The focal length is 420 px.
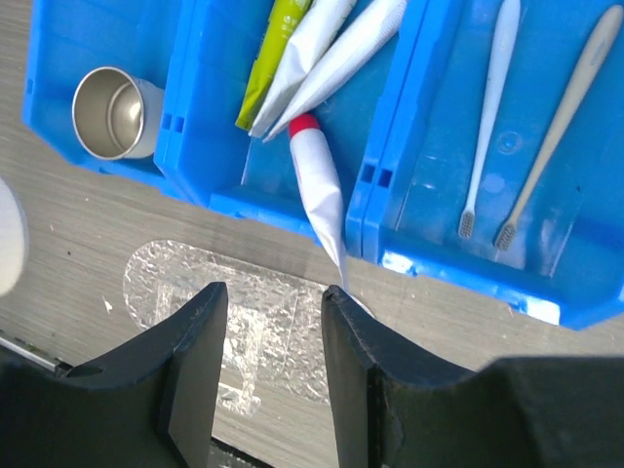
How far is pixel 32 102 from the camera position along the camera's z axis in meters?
0.336

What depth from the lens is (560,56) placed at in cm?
32.3

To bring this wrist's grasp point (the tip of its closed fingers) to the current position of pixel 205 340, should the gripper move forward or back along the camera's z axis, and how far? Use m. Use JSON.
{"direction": "back", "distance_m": 0.048}

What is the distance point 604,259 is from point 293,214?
0.212 metres

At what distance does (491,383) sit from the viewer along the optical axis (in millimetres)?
38

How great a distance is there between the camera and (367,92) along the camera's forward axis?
1.191 ft

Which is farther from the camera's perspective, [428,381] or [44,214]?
[44,214]

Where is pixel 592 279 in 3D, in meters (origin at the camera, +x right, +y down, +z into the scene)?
(0.172, 0.028, 0.272)

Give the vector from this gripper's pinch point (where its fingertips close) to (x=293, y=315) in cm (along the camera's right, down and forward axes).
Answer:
(-0.4, 6.0, 26.3)

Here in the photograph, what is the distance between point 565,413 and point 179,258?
0.440 metres

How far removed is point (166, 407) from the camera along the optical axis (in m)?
0.068

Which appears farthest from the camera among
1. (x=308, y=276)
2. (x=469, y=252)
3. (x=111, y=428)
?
(x=308, y=276)

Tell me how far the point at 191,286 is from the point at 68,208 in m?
0.187

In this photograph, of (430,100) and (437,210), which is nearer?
(430,100)

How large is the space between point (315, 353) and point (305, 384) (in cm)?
3.6

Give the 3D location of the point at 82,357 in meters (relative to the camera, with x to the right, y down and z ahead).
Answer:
(-0.288, 0.155, 0.504)

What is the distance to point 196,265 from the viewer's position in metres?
0.437

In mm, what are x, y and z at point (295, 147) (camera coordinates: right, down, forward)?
(-14, -70, 346)

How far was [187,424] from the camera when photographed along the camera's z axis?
0.271 ft

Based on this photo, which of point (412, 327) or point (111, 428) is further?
point (412, 327)

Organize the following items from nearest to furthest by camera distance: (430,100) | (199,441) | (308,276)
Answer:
(199,441) → (430,100) → (308,276)

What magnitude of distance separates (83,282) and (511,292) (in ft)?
1.490

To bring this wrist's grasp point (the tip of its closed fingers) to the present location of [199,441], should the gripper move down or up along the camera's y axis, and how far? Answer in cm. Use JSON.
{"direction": "down", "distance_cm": 2.9}

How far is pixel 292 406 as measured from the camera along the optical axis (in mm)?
426

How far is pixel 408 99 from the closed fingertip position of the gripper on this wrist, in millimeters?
160

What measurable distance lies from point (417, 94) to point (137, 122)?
27.5 centimetres

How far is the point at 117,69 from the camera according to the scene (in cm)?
33.3
